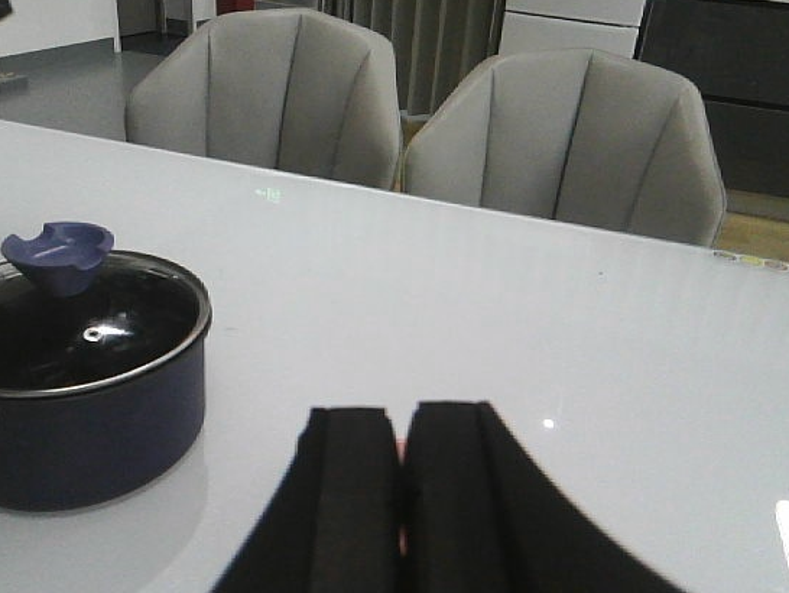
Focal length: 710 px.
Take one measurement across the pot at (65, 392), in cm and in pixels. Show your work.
Actual size ≈ 16.9 cm
Opposite edges: (68, 223), (68, 508)
Apparent size = 508 - 223 = 285 px
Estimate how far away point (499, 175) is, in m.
1.14
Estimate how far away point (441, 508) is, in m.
0.10
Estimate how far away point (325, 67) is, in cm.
118.9
